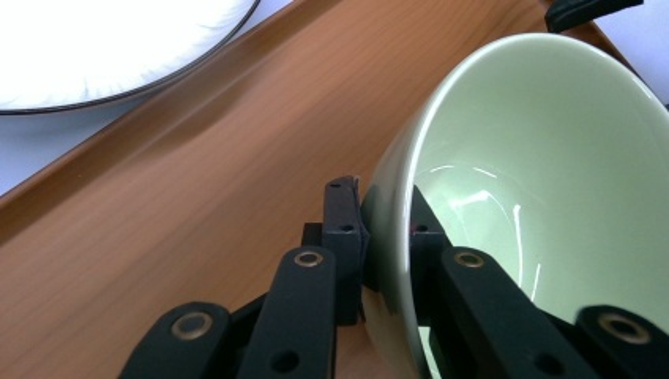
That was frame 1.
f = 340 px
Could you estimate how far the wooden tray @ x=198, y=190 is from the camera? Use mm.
134 millimetres
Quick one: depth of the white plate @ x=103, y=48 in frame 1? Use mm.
130 millimetres
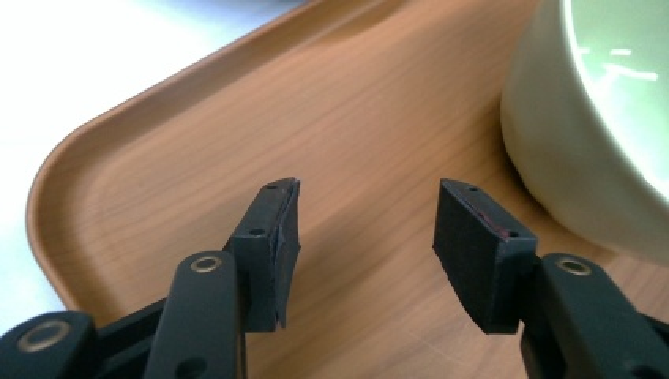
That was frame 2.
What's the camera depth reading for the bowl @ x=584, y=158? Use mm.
90 millimetres
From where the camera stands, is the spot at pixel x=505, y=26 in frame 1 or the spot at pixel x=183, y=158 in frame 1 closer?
the spot at pixel x=183, y=158 in frame 1
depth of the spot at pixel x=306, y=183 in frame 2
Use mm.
134 millimetres
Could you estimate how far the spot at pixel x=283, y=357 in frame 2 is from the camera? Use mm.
117 millimetres
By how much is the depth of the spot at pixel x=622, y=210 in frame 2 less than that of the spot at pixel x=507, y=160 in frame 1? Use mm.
61 millimetres
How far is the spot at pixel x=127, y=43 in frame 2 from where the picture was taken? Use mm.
141 millimetres
